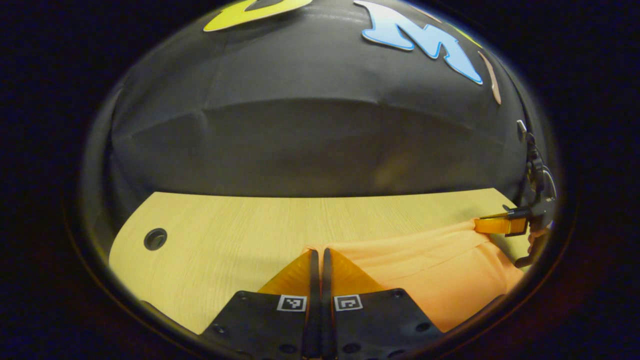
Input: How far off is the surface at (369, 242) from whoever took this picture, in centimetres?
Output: 18.6 centimetres
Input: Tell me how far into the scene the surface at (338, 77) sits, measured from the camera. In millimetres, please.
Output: 203 millimetres
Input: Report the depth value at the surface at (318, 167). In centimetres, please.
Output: 27.3 centimetres
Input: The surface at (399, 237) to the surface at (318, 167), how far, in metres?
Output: 0.182 metres
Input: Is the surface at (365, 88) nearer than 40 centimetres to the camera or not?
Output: yep
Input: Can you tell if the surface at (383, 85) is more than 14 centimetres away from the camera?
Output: yep
